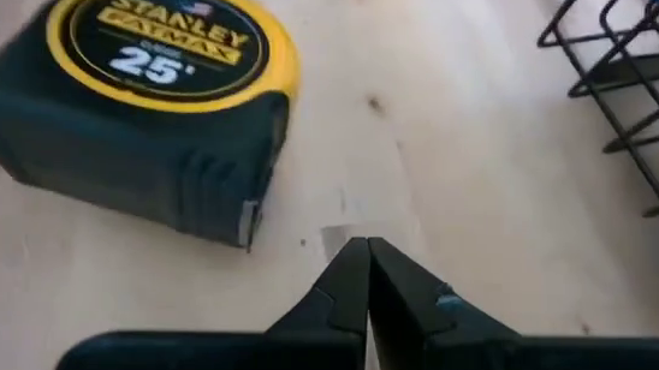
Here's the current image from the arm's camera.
farther of the spot at pixel (x=284, y=255) and the spot at pixel (x=7, y=145): The spot at pixel (x=284, y=255).
farther of the spot at pixel (x=186, y=23) and the spot at pixel (x=408, y=298): The spot at pixel (x=186, y=23).
farther of the spot at pixel (x=582, y=15) and the spot at pixel (x=261, y=138): The spot at pixel (x=582, y=15).
distance from the spot at pixel (x=422, y=333) to the spot at pixel (x=7, y=145): 12.2 centimeters.
depth reading for the spot at pixel (x=422, y=333): 6.1 centimeters.
